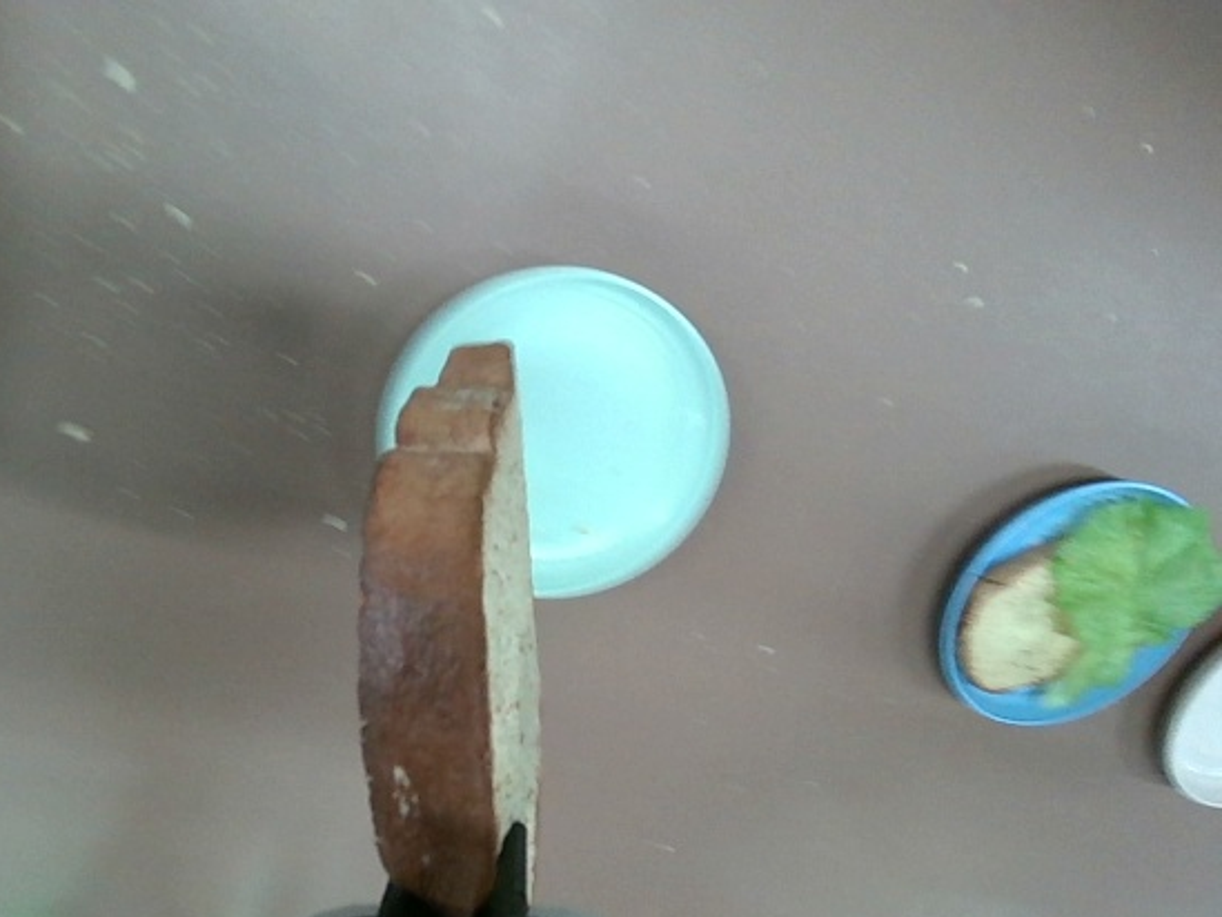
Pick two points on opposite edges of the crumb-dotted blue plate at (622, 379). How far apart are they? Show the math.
Actual size ≈ 20.7 cm
Edge pixels: (447, 304), (690, 530)
Size in the image = √((690 − 447)² + (530 − 304)²) = 332 px
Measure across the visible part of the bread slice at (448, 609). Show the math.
Actual size ≈ 9.9 cm
Edge pixels: (448, 361), (448, 913)
Size in the image = 913 − 361 = 552 px
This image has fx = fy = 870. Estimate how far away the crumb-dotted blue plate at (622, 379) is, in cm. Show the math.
Distance = focal length × actual size ÷ size in the image = 870 × 20.7 ÷ 332 = 54.2 cm
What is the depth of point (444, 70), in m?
0.433
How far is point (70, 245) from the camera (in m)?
0.440
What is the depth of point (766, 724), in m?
0.654
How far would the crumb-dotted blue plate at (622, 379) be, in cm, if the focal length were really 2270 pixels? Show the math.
Distance = focal length × actual size ÷ size in the image = 2270 × 20.7 ÷ 332 = 141.5 cm
